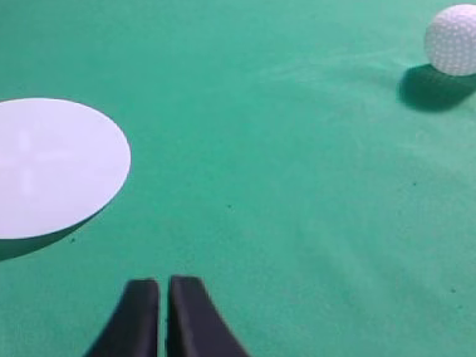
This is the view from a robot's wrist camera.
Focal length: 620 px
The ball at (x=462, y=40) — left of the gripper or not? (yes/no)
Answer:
no
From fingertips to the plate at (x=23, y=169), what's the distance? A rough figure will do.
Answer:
~24cm
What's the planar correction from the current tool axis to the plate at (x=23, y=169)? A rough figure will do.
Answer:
8cm left, then 6cm down
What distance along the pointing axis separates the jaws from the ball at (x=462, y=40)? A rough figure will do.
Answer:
~24cm
